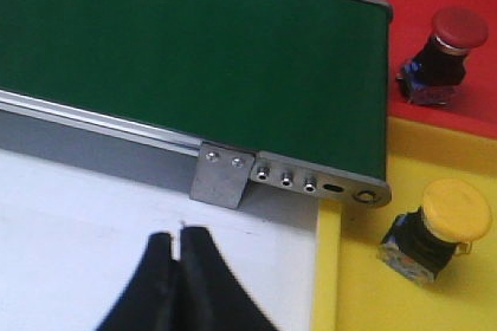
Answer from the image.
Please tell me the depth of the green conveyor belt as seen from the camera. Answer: Maybe 38.2 cm.
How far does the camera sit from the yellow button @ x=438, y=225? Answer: 31.8 cm from the camera.
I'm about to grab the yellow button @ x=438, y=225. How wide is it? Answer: About 3.7 cm.
